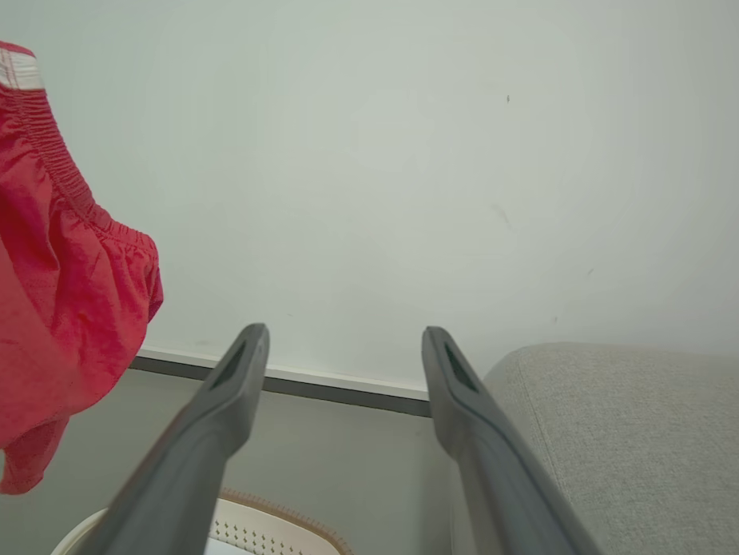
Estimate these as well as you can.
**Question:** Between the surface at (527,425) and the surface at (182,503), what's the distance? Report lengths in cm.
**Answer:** 36.0 cm

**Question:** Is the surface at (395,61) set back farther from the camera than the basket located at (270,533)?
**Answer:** Yes

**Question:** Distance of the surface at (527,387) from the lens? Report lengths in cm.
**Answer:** 39.9 cm

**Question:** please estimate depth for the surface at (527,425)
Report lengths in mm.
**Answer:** 356 mm

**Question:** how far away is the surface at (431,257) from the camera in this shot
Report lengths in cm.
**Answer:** 68.6 cm

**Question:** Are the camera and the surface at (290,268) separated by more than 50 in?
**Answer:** No

